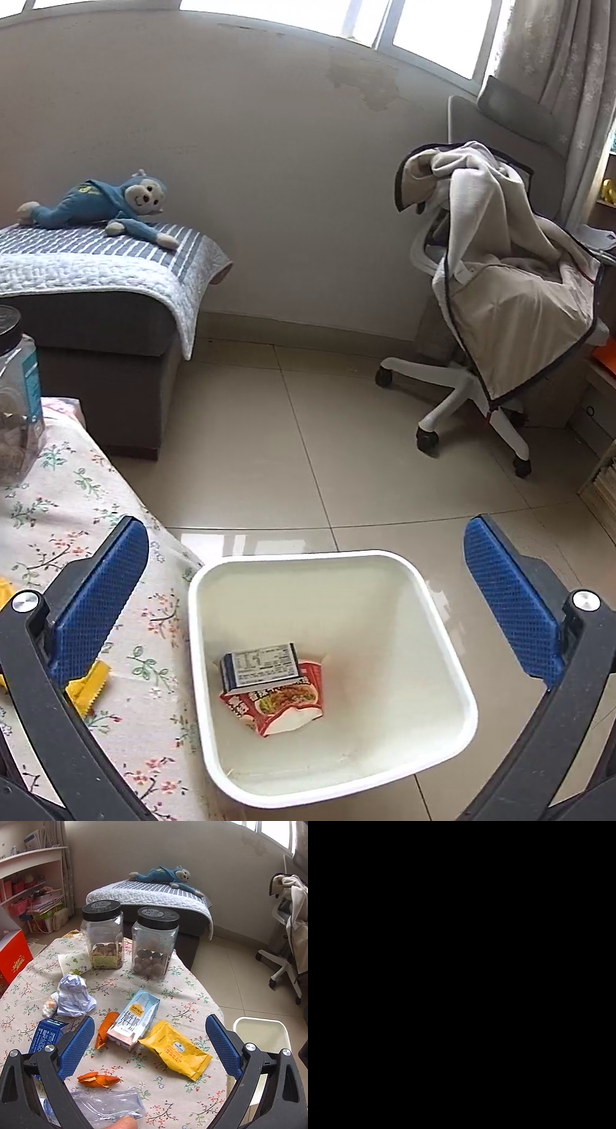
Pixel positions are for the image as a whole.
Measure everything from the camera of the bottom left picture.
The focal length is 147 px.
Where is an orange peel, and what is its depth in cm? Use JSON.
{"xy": [105, 1029], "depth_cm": 24.9}
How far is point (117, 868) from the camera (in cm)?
91.1
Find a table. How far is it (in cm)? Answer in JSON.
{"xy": [186, 987], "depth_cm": 37.8}
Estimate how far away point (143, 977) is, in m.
0.376
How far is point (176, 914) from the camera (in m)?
0.304
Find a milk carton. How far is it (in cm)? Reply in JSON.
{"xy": [134, 1018], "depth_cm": 26.7}
